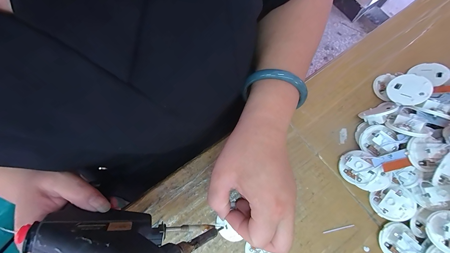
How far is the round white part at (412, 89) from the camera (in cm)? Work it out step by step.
Edges: (385, 89), (433, 89)
Actual size ≈ 5.5 cm
Size in the image = 433 − 385 = 48 px
Focal length ≈ 200 px
Distance = focal length × actual size / size in the image = 200 × 5.5 / 48 = 22.9 cm
